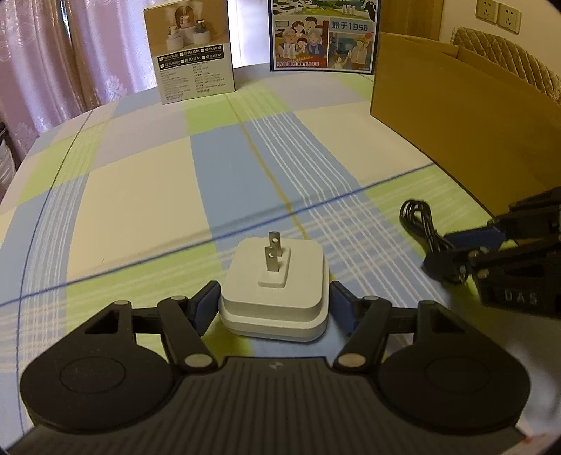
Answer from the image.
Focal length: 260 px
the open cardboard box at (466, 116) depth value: 19.8 cm
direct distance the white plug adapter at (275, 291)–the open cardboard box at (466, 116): 25.1 cm
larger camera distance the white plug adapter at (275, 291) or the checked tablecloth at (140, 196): the checked tablecloth
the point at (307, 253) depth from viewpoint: 14.8 cm
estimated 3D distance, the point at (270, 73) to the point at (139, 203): 39.2 cm
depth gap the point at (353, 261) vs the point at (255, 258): 4.4 cm
